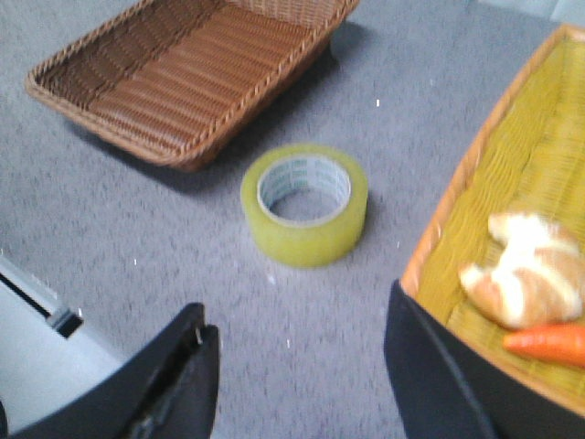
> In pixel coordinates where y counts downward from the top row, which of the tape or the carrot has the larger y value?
the carrot
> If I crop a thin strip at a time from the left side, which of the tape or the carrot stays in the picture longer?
the carrot
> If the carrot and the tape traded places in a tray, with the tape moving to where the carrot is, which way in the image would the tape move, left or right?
right
